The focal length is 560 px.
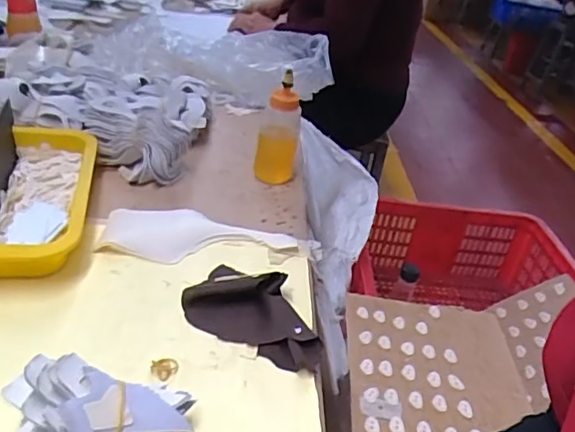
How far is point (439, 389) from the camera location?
0.73 m

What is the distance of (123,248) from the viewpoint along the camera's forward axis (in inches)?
21.63

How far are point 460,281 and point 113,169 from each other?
2.787ft

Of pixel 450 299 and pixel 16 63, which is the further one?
pixel 450 299

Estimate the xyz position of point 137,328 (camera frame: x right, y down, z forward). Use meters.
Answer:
(-0.127, 0.095, 0.474)

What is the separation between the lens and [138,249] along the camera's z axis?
0.55 meters

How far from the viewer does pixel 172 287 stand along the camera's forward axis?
0.52 m

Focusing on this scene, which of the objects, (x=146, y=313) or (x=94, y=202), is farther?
(x=94, y=202)

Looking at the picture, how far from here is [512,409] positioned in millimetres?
727

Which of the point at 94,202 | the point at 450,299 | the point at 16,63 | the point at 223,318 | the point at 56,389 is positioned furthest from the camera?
the point at 450,299

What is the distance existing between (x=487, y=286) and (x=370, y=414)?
655 mm

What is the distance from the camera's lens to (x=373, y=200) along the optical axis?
3.106 feet

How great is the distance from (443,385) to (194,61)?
2.513 ft

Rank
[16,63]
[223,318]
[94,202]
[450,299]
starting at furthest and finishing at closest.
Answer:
[450,299], [16,63], [94,202], [223,318]

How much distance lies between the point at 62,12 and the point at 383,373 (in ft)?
3.92

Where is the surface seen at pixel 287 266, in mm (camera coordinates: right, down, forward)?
(0, 51, 566)

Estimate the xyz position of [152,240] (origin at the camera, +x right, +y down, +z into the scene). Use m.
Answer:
(-0.138, 0.025, 0.571)

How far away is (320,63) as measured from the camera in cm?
92.4

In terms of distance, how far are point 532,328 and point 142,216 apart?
74.2 cm

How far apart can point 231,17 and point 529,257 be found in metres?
1.08

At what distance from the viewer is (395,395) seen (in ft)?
2.33

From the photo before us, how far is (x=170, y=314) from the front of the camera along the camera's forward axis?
1.613 ft

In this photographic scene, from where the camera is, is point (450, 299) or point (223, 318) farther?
point (450, 299)
